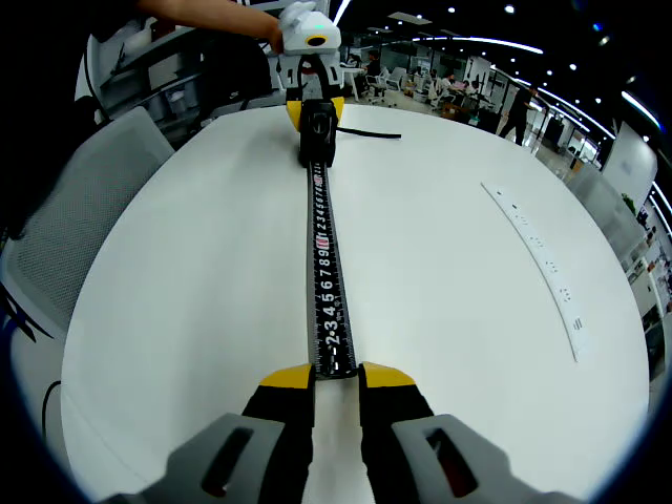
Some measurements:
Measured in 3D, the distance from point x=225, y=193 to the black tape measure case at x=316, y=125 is 13.7 centimetres.
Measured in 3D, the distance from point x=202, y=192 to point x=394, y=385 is 28.9 centimetres.
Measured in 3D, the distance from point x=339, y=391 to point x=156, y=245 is 22.8 centimetres.
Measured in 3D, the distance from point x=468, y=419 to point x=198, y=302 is 21.7 centimetres.
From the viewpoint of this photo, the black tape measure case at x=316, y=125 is 23.1 centimetres away.
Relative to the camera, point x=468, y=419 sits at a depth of 10.3 centimetres.
